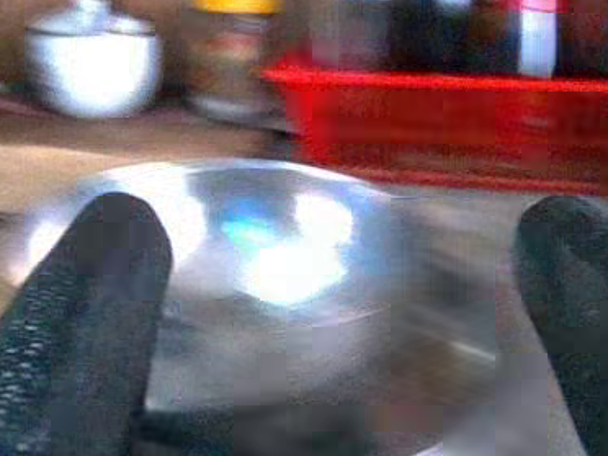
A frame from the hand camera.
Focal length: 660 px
viewer distance to pixel column 502, row 98: 16.9 inches
nearer to lens (pixel column 450, row 308 / pixel column 2, row 162): pixel column 450, row 308
d(pixel column 15, row 252, pixel column 368, row 110): 11.0 inches
distance camera to pixel column 368, row 110: 17.8 inches
real distance pixel column 502, row 98 to pixel column 2, row 162: 13.9 inches
